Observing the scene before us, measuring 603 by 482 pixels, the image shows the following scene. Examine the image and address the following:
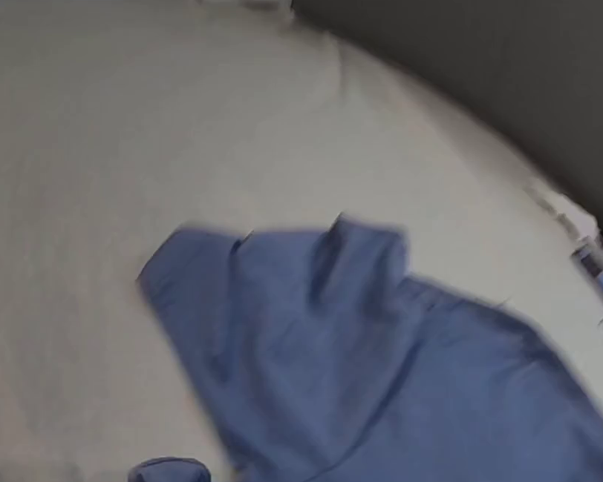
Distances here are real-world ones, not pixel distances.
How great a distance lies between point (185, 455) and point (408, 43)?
108.0cm

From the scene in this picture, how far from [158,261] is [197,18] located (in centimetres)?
79.7

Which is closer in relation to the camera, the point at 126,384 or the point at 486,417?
the point at 126,384

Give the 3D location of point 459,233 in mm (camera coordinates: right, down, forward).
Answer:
(175, -12, 457)

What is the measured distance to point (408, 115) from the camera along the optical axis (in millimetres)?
743

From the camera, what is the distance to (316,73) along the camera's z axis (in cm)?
74.3

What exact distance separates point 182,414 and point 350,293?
0.138 metres

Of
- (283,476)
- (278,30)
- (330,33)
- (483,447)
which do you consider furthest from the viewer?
(330,33)

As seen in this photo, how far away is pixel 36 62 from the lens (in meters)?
0.458

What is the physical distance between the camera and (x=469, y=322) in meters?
0.307

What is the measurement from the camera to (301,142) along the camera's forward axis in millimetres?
478

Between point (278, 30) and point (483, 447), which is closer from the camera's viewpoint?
point (483, 447)

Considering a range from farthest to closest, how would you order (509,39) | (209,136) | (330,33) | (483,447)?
(330,33) > (509,39) > (209,136) > (483,447)

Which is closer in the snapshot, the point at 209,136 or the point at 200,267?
the point at 200,267

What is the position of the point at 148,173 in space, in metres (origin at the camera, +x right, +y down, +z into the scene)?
(-0.124, -0.059, 0.334)

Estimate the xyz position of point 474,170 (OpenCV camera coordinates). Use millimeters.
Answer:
(277, -115, 650)

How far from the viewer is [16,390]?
0.162 meters

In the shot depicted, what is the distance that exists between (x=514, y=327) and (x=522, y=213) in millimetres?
350

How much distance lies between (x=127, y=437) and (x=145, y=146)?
272 mm

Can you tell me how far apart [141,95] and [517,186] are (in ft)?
2.023

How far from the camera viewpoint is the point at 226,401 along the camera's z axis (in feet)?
0.656

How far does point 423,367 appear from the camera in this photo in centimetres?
25.7

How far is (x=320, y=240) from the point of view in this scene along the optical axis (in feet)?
1.047
